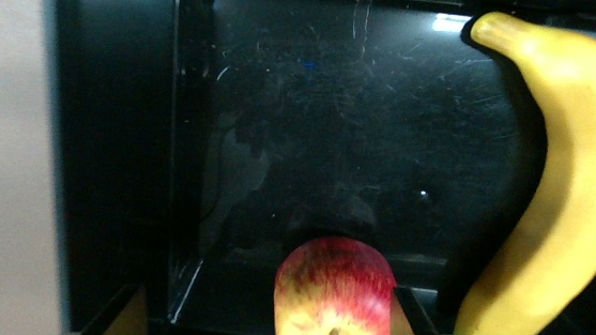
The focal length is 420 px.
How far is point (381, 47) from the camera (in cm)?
22.3
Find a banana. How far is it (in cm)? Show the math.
Position in the image: (575, 219)
Opposite edges: (540, 330), (557, 28)
Span in pixels = sqrt((557 - 540)**2 + (330 - 28)**2) = 302 px
Actual span ~ 15.8 cm
Depth = focal length * actual span / span in pixels = 420 * 15.8 / 302 = 22.0 cm
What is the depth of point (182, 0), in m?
0.22
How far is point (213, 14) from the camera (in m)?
0.22
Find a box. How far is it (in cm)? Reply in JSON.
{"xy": [273, 82], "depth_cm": 23.2}
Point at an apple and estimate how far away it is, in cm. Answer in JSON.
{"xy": [335, 282], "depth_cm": 19.7}
